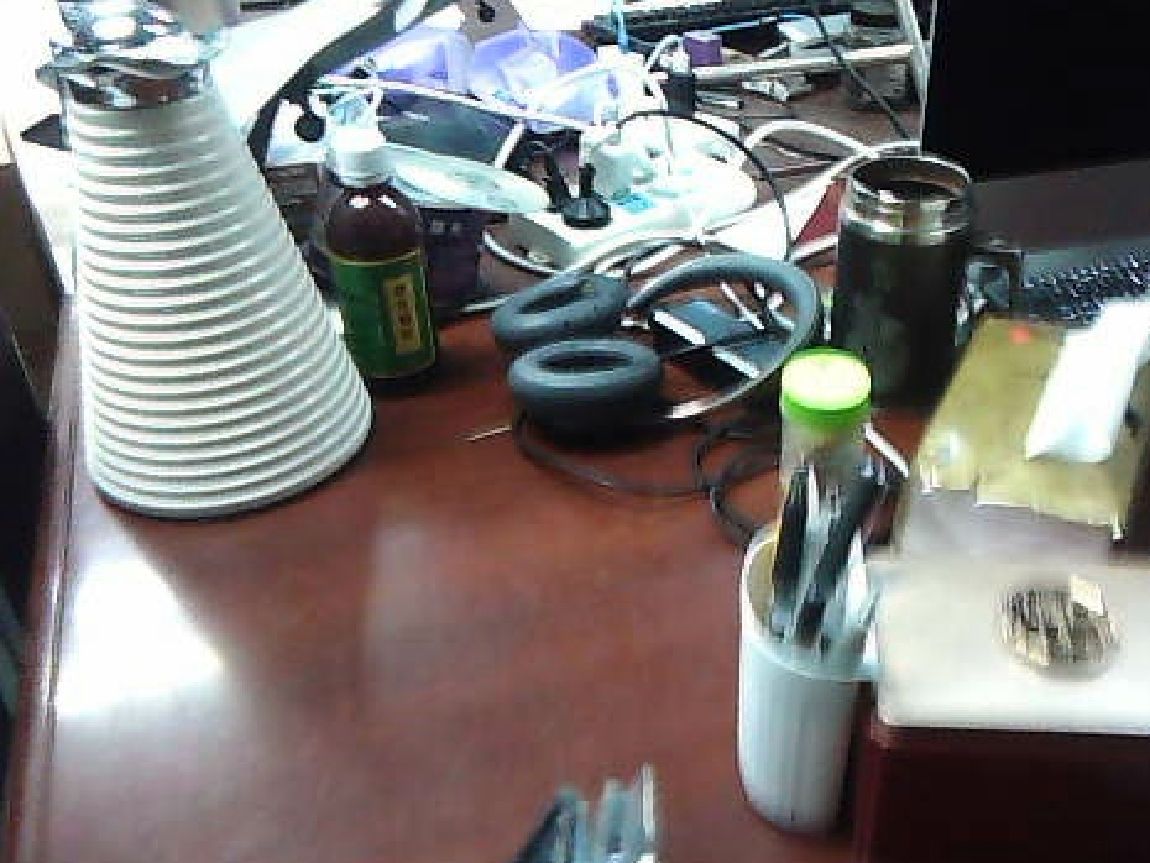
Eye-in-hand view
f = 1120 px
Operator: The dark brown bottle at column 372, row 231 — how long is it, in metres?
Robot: 0.166 metres
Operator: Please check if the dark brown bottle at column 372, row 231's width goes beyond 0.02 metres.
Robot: Yes
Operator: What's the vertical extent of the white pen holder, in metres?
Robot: 0.100 metres
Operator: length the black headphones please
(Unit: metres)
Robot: 0.202 metres
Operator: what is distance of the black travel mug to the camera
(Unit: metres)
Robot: 0.672 metres
